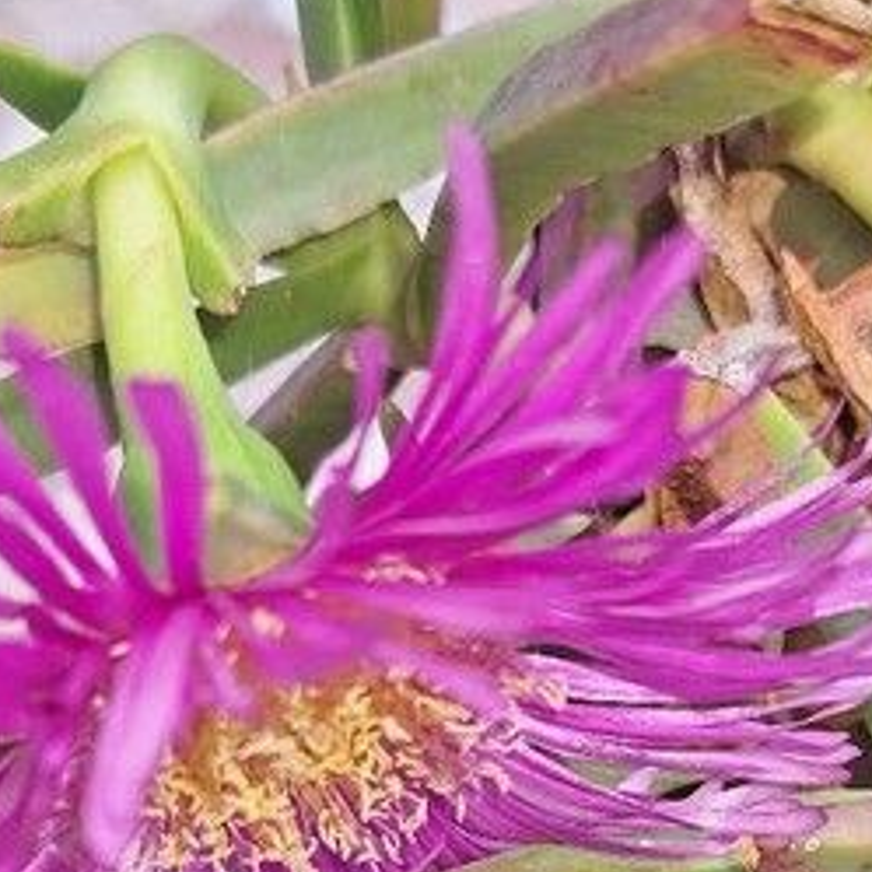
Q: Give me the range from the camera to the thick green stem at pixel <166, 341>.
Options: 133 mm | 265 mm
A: 265 mm
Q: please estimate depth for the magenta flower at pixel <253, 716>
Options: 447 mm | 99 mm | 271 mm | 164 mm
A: 271 mm
